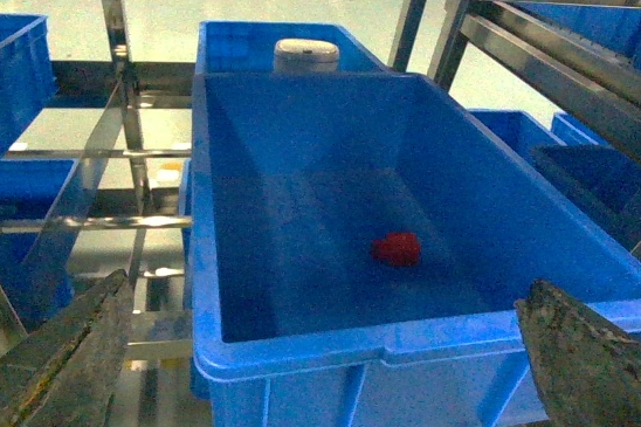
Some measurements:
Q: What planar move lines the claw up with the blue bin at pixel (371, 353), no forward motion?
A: right 4.4 cm and down 16.9 cm
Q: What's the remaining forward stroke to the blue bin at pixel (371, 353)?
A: 12.2 cm
